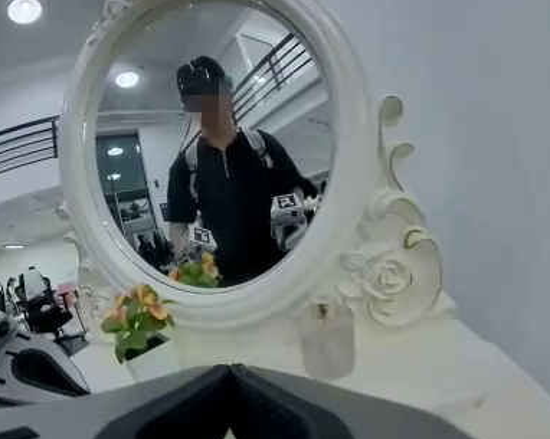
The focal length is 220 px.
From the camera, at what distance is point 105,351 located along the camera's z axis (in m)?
0.31

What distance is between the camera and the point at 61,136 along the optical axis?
0.31 meters

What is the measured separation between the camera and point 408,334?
0.27m

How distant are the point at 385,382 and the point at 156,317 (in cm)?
28.7

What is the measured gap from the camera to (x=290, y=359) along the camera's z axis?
10.62 inches

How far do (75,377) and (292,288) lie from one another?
28.7 centimetres

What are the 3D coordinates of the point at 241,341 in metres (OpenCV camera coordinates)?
(-0.049, 0.193, 0.307)

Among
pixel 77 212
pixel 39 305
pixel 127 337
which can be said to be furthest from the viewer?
pixel 39 305

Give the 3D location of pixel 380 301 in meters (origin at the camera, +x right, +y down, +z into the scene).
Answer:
(0.149, 0.107, 0.280)

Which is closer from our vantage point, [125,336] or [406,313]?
[125,336]

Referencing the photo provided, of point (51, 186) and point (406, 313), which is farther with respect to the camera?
point (51, 186)

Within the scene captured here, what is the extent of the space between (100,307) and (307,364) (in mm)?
384

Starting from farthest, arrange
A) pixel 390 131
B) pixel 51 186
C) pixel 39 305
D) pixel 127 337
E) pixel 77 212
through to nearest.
pixel 51 186 → pixel 39 305 → pixel 77 212 → pixel 390 131 → pixel 127 337

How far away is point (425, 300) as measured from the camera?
0.905ft

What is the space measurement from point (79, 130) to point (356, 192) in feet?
1.72

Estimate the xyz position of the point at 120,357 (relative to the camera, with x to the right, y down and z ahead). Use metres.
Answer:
(-0.178, 0.160, 0.181)

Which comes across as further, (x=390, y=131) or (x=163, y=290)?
(x=163, y=290)

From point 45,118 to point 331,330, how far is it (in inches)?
184.07

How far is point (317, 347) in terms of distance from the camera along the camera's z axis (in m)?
0.23

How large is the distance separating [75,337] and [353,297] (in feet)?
11.82

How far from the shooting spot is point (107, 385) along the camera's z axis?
0.695ft

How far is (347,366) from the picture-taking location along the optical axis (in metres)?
0.22

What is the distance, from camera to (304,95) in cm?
320.7
